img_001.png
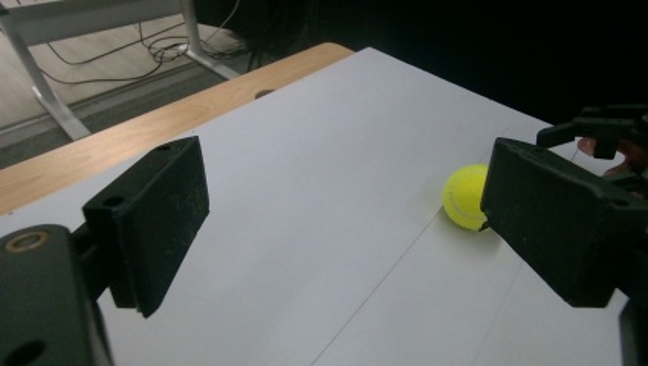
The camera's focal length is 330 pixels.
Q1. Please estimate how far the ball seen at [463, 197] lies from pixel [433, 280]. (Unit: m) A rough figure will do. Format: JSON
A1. {"estimate_m": 0.08}

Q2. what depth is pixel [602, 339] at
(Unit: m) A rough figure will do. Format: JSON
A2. {"estimate_m": 0.28}

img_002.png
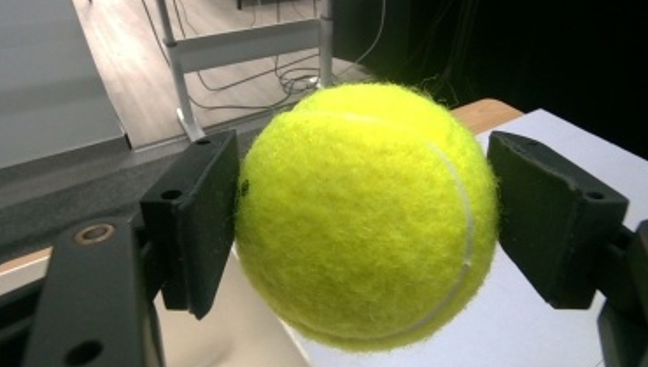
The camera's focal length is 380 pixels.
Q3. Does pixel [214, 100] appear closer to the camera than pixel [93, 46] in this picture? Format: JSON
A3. {"estimate": true}

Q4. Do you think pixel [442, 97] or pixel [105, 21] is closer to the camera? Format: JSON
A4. {"estimate": "pixel [442, 97]"}

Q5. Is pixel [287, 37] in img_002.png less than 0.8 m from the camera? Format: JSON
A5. {"estimate": false}

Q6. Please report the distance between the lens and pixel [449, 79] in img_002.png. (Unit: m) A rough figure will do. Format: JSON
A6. {"estimate_m": 1.64}

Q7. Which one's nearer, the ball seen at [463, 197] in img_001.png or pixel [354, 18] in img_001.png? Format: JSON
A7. {"estimate": "ball seen at [463, 197] in img_001.png"}

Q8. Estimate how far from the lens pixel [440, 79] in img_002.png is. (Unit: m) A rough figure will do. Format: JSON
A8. {"estimate_m": 1.67}

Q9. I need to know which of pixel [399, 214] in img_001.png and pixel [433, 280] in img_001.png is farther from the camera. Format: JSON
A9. {"estimate": "pixel [399, 214] in img_001.png"}

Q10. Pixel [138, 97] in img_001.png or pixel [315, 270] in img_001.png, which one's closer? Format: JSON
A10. {"estimate": "pixel [315, 270] in img_001.png"}

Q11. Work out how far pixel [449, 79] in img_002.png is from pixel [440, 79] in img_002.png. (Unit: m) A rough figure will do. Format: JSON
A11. {"estimate_m": 0.04}

